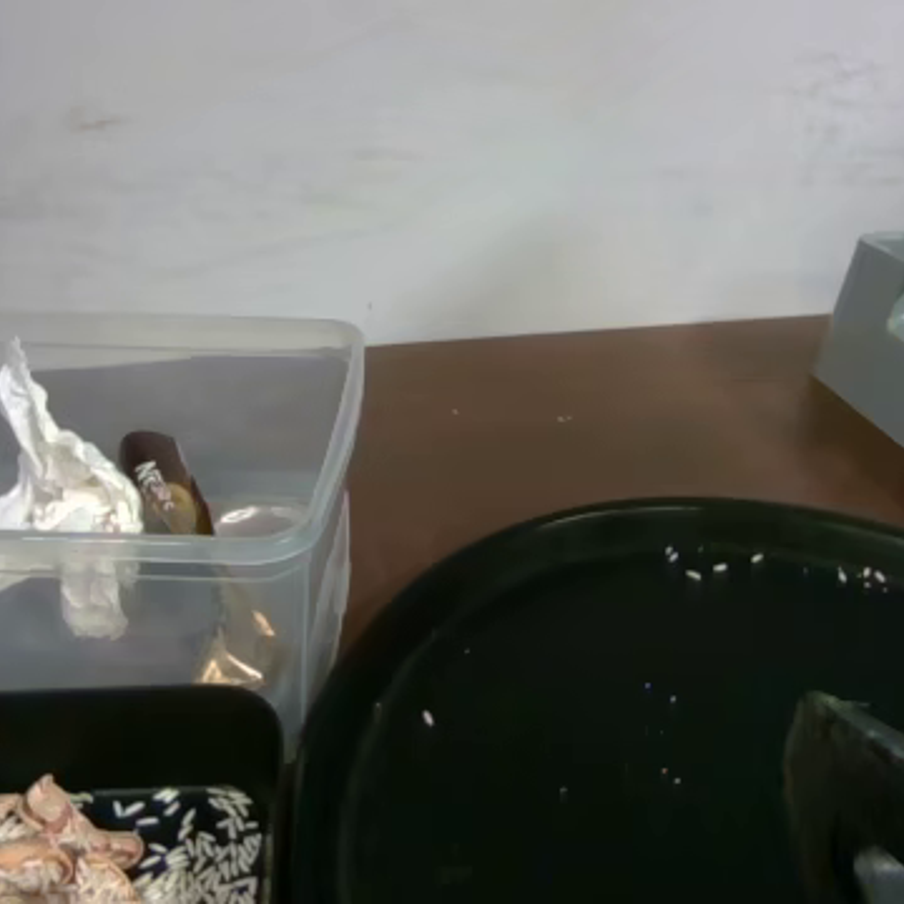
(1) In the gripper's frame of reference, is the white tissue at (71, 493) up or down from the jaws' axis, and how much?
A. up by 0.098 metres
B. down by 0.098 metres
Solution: B. down by 0.098 metres
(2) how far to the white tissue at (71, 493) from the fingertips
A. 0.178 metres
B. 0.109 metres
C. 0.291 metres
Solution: C. 0.291 metres
